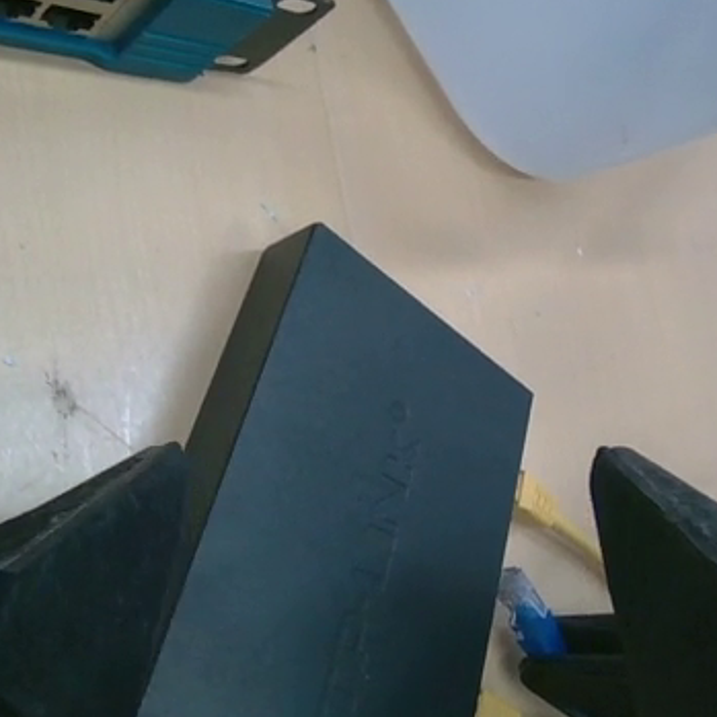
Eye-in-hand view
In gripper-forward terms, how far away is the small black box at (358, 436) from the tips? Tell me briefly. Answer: The small black box: 38 millimetres.
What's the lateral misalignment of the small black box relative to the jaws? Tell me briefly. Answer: Approximately 10 millimetres to the left.
